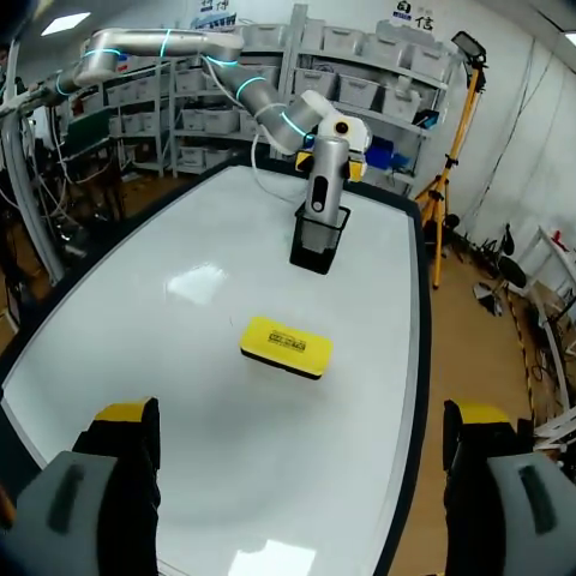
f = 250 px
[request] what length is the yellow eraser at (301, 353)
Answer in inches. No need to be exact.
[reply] I'd say 4in.
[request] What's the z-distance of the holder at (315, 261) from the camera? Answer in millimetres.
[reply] 425mm from the camera.
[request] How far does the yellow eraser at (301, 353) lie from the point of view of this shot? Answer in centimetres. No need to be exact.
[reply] The camera is 30cm from the yellow eraser at (301, 353).
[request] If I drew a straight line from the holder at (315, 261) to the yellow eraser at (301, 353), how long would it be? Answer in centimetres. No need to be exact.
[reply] That's roughly 18cm.
